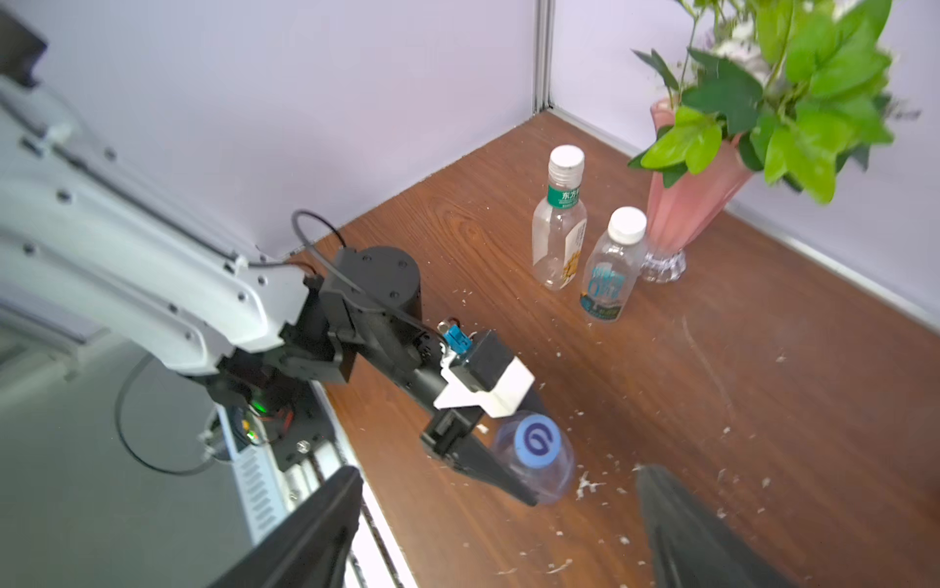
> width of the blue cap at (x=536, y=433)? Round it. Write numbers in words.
Three centimetres
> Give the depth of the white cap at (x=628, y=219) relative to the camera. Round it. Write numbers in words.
Thirty-eight centimetres
